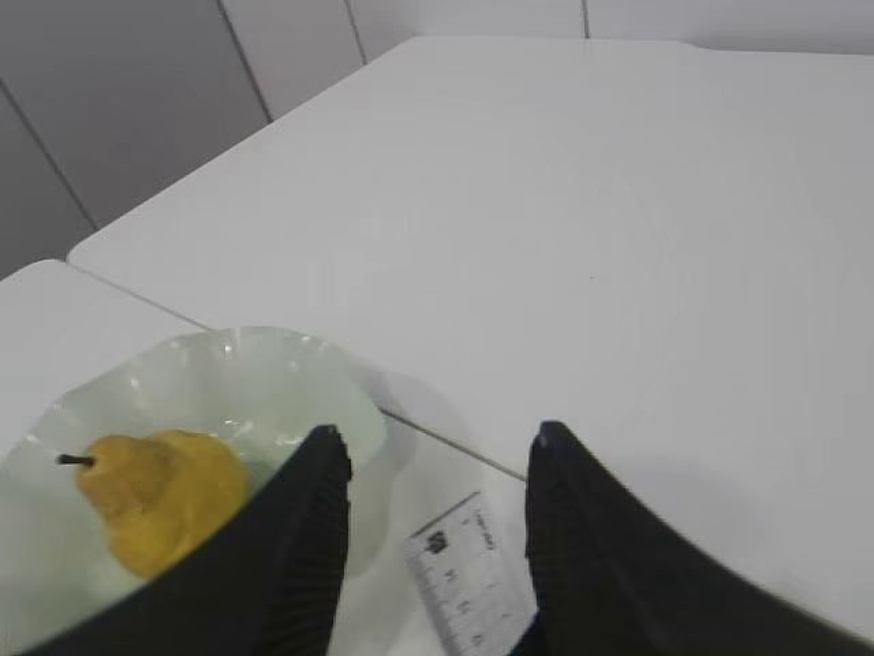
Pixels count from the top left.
**If I'm looking through this camera, how far away is the white ruler located at (466, 581)? Roughly is fine.**
Roughly 0.19 m.

**How far do I need to slide sideways to line up with the white ruler located at (466, 581)? Roughly is fine.**
Right: 0.01 m.

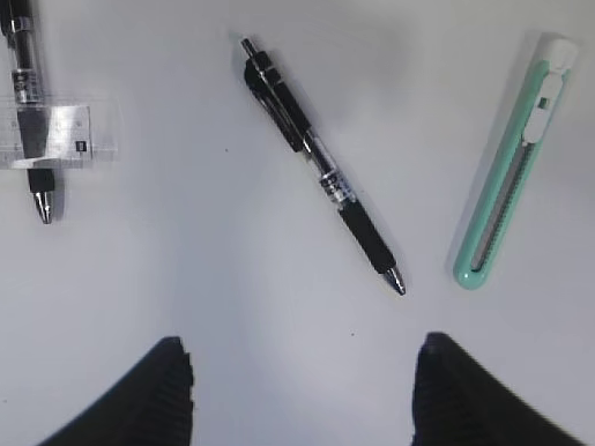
**If I'm looking through this camera, how far away is the black pen located at (262, 77)? Roughly is fine.**
Roughly 0.27 m.

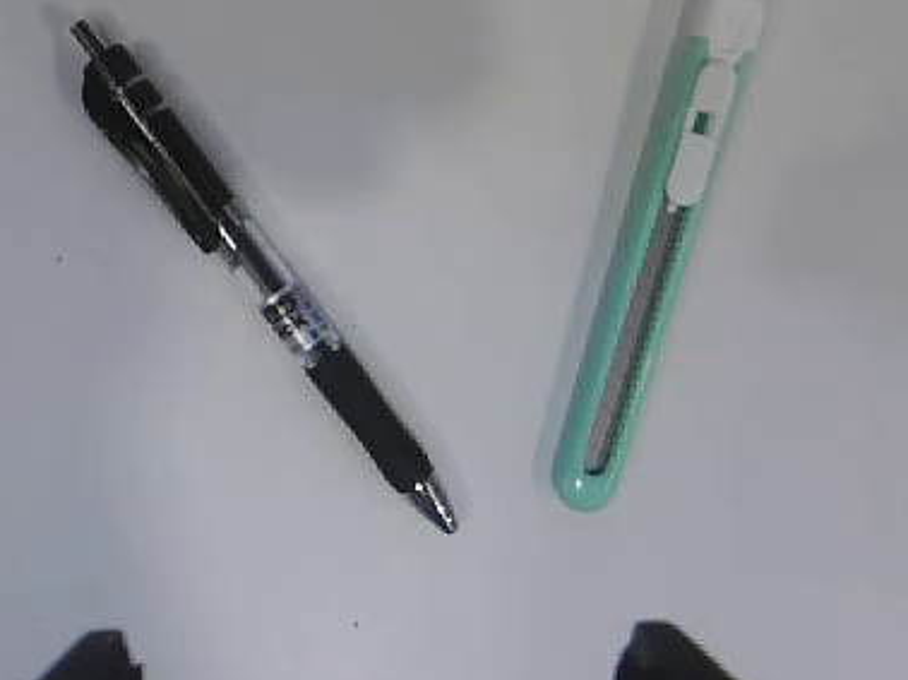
**If I'm looking through this camera, how far away is the black pen located at (123, 104)? Roughly is fine.**
Roughly 0.27 m.

